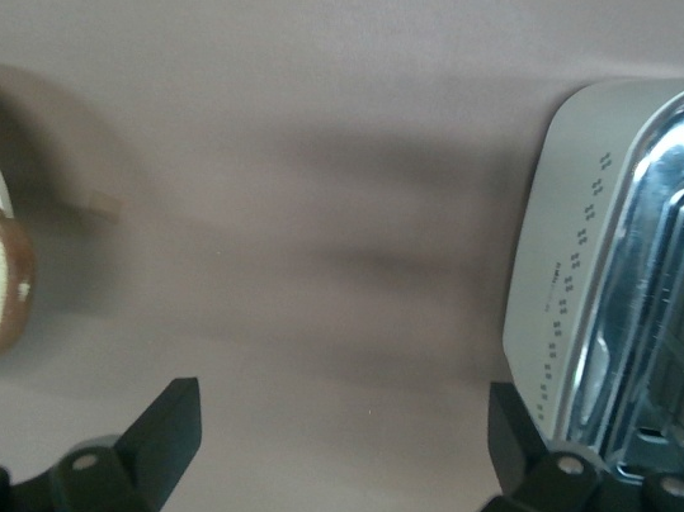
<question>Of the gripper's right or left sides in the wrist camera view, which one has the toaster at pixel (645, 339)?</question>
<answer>right</answer>
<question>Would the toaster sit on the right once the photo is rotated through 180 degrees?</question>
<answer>no</answer>
